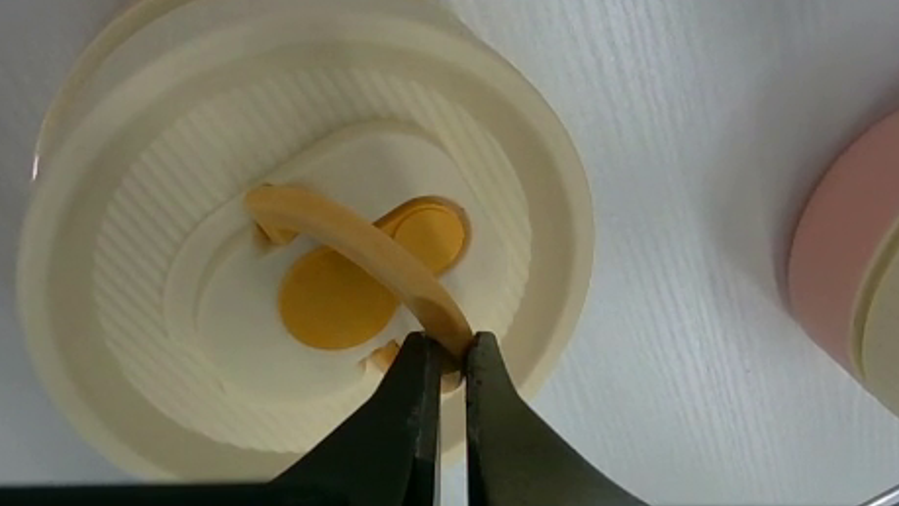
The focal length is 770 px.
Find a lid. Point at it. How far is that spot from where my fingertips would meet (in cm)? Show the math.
Where the fingertips would meet: pixel (449, 353), depth ~ 14.9 cm
Lid: pixel (249, 75), depth ~ 14.0 cm
Forward = object depth - fingertip depth = 14.0 - 14.9 = -0.9 cm
Right of the fingertips ~ -3.7 cm
Down from the fingertips ~ -5.2 cm
Straight-line distance = sqrt(forward**2 + right**2 + down**2) = sqrt((-0.9)**2 + (-3.7)**2 + (-5.2)**2) = 6.4 cm
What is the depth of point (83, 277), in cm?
14.9
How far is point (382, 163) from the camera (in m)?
0.152
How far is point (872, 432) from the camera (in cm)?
35.9
